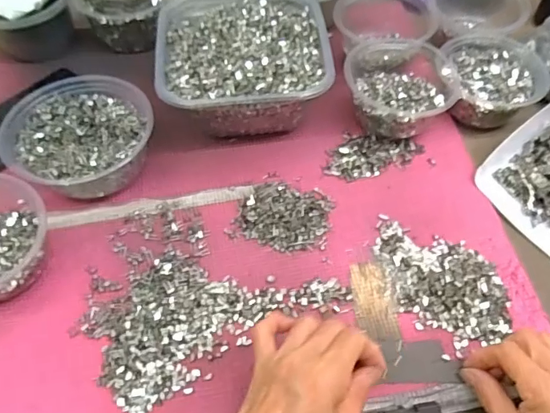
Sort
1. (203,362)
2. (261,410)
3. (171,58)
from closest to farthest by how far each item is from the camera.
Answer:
(261,410), (203,362), (171,58)

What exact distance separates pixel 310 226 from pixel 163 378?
0.183 metres

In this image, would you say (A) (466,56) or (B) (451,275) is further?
(A) (466,56)

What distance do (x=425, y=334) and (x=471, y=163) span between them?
20.1 centimetres

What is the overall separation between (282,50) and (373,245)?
0.224 meters

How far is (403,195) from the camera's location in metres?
0.473

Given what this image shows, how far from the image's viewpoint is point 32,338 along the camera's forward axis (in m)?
0.404

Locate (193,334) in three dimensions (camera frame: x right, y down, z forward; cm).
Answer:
(-6.7, 10.6, 39.5)

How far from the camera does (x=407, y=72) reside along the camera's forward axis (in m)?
0.529

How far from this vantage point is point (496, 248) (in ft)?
1.422

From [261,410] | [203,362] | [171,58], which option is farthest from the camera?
[171,58]

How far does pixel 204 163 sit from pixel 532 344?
13.58 inches

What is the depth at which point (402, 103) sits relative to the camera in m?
0.477

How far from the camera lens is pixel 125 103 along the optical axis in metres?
0.495

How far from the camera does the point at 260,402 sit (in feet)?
0.965

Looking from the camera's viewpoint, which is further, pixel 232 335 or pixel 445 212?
pixel 445 212

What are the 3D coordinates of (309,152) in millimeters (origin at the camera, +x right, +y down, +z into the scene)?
(38, -57, 509)

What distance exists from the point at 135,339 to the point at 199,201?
0.147 metres

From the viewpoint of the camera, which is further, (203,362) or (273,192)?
(273,192)

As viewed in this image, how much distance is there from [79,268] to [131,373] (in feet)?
0.381

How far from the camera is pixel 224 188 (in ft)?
1.591

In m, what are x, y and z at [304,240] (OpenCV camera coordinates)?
(0.027, 0.032, 0.441)

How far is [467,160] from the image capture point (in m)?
0.493
